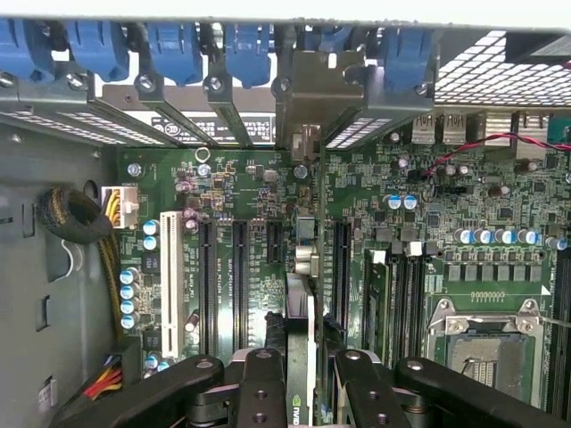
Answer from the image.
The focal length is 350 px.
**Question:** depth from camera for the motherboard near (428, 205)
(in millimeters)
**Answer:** The camera sees the motherboard near (428, 205) at a depth of 216mm.

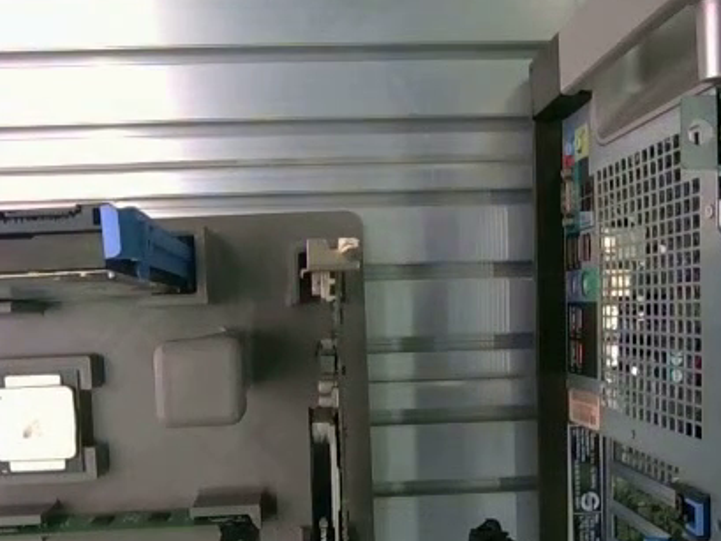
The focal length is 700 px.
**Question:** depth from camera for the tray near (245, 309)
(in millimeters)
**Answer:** The camera sees the tray near (245, 309) at a depth of 368mm.

